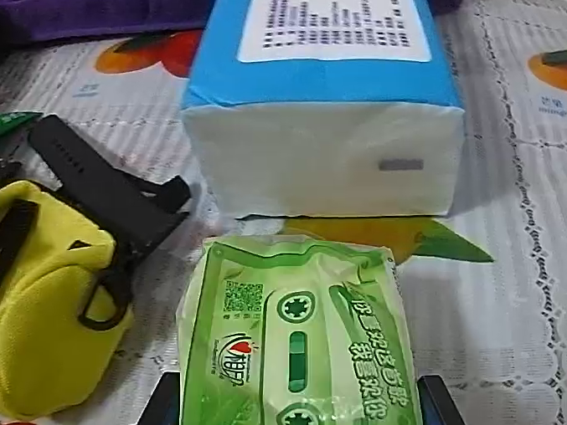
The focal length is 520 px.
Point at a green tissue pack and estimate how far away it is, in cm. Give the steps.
Pixel: (301, 386)
Endpoints: (181, 389), (416, 392)
Apparent size = √((416 - 181)² + (392 - 389)²) = 235 px
True size ≈ 5.0 cm
Distance from the camera = focal length × true size / apparent size = 520 × 5.0 / 235 = 11.1 cm
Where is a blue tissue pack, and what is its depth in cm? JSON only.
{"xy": [334, 60], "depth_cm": 15.8}
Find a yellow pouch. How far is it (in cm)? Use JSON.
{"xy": [24, 304], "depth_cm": 13.4}
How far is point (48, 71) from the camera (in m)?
0.279
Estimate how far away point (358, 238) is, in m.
0.186
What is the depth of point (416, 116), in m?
0.151
